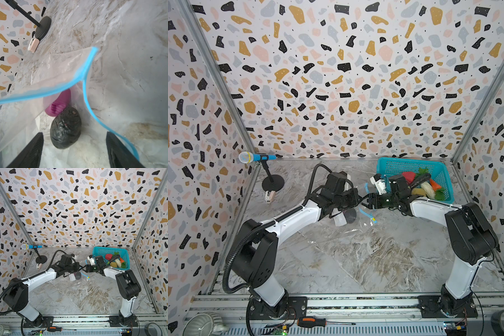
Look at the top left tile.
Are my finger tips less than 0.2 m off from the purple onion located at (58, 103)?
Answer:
yes
